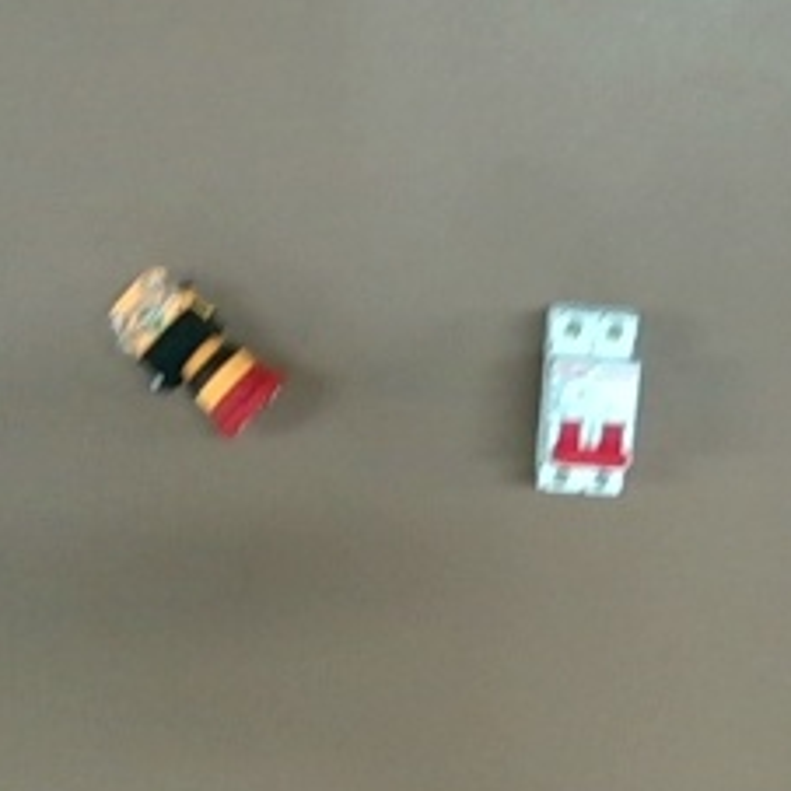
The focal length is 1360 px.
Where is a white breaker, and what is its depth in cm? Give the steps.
Pixel: (589, 393)
Edge pixels: (582, 495), (597, 307)
Size in pixels = sqrt((597 - 582)^2 + (495 - 307)^2) = 189 px
Physical size: about 8.0 cm
Depth = focal length * physical size / size in pixels = 1360 * 8.0 / 189 = 57.6 cm
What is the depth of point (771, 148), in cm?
60.7
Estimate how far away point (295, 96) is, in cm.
60.0
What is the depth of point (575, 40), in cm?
59.9
